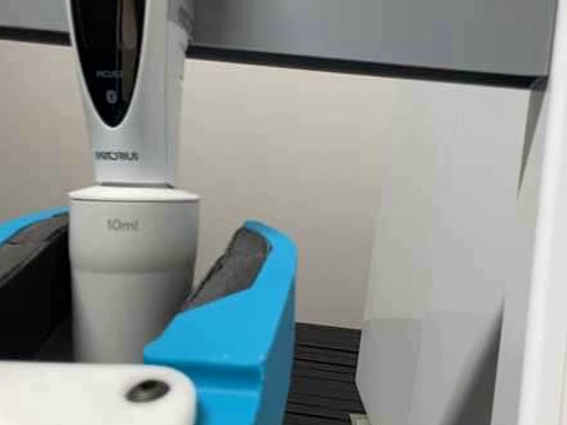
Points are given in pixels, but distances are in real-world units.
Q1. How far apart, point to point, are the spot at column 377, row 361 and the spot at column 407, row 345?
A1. approximately 3.3 inches

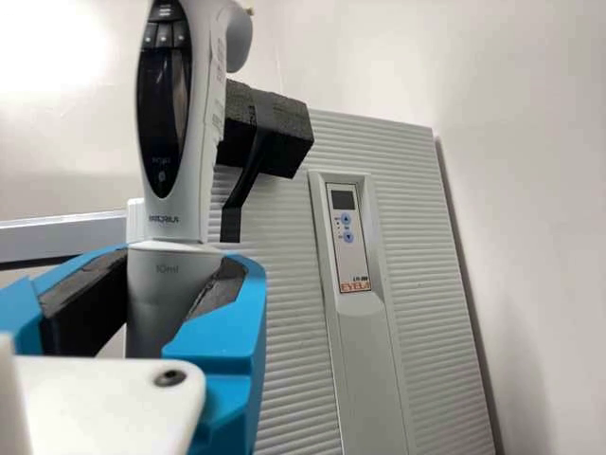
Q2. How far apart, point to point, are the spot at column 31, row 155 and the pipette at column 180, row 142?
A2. approximately 49.1 inches

